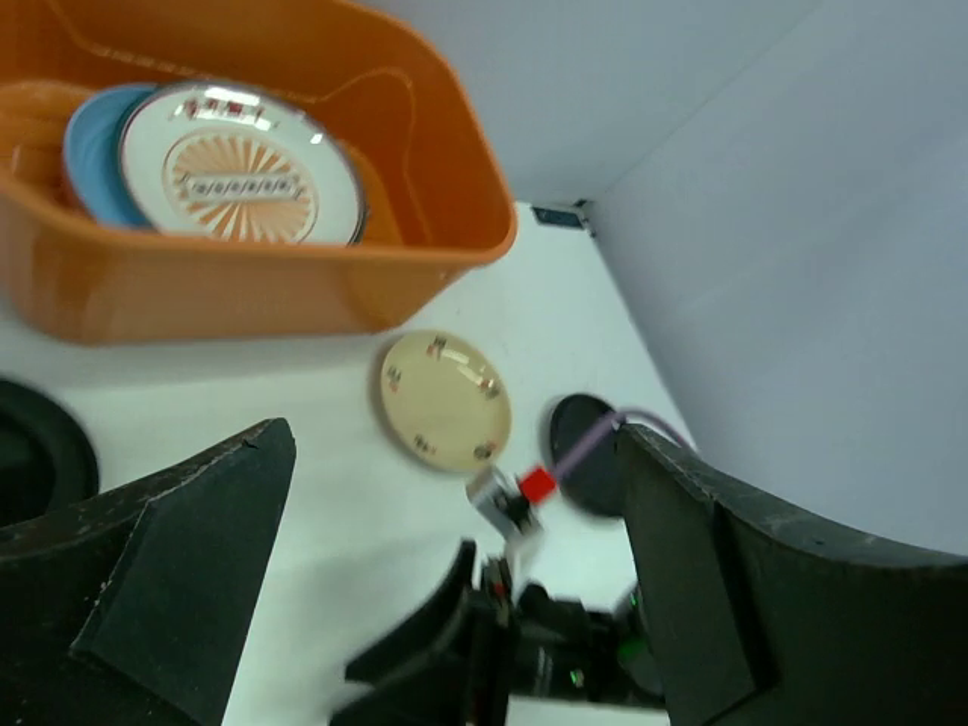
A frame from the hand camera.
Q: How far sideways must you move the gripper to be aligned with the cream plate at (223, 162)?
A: From here, 203 mm to the left.
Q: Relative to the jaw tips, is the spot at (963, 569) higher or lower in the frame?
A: The spot at (963, 569) is lower in the frame.
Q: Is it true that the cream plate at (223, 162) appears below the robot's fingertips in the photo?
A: No.
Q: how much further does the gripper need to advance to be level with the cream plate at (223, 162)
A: That'd be 356 mm.
